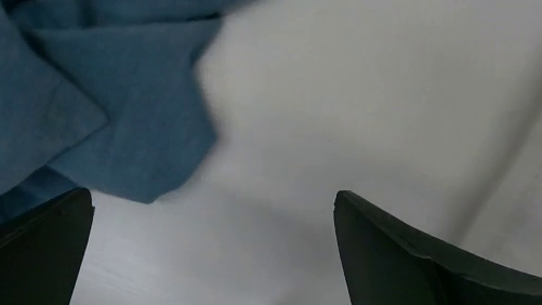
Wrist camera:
State the lateral offset of the blue cloth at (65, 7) with respect to the gripper tips. (in centimetres) Reply in plain English.

Just about 9.3 cm to the left.

What is the projected distance from the fingertips to the blue cloth along the approach direction (centimetres)? Reply in plain English.

14.4 cm along the approach axis.

